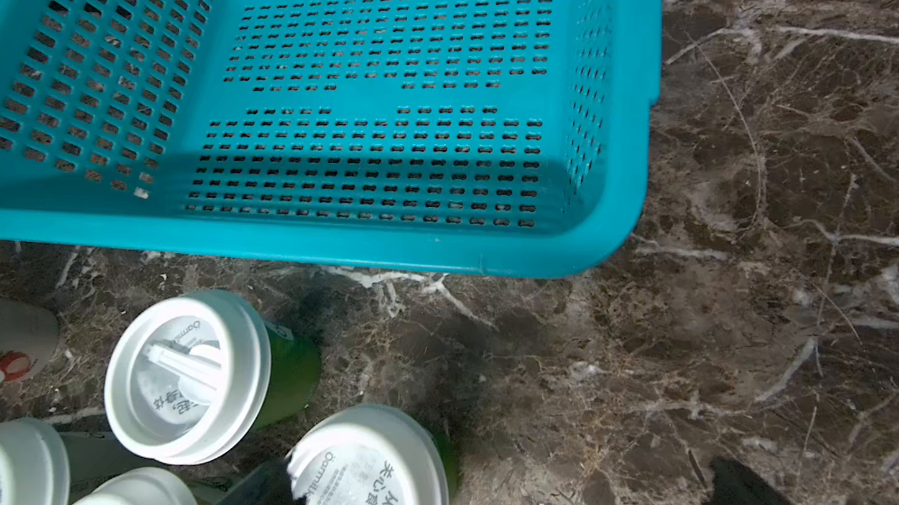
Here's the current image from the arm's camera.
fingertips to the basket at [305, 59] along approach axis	10.9in
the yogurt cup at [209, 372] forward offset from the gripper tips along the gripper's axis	3.2in
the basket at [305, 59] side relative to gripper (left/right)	left
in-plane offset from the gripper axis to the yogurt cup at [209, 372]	5.2in to the left, 1.9in down
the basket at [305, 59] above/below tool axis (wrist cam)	2.4in up
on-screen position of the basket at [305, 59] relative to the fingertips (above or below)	above
